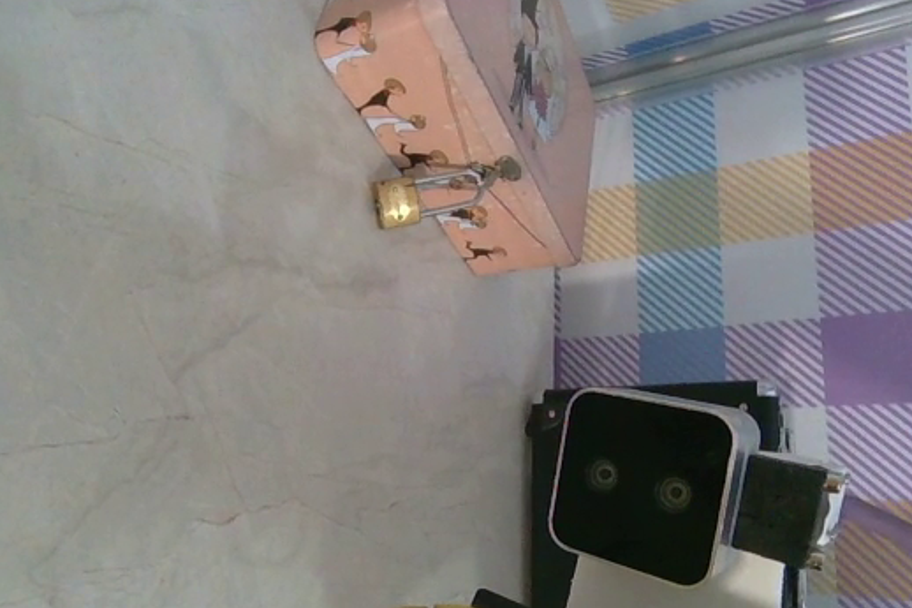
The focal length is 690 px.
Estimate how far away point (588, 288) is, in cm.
78.3
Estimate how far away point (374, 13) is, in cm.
37.5
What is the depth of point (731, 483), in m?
0.157
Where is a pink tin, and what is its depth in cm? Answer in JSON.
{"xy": [455, 60], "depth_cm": 37.9}
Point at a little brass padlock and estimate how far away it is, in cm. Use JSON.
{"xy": [398, 207], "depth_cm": 43.3}
